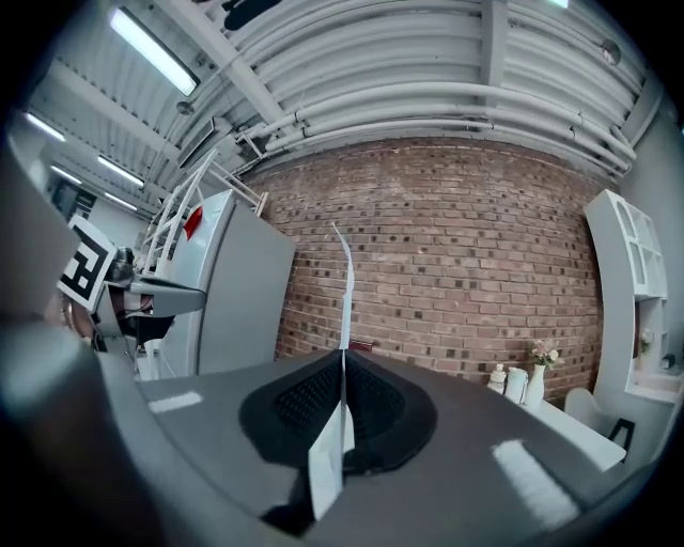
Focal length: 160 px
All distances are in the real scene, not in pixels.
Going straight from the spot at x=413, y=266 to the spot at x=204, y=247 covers 96.4 cm.
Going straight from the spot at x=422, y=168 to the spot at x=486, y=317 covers 100.7 cm.
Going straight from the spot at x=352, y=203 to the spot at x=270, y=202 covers 85.9 cm.
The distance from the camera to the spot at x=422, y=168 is 94.6 cm.
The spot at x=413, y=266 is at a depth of 82.1 cm.
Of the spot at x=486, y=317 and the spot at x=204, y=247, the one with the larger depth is the spot at x=486, y=317.
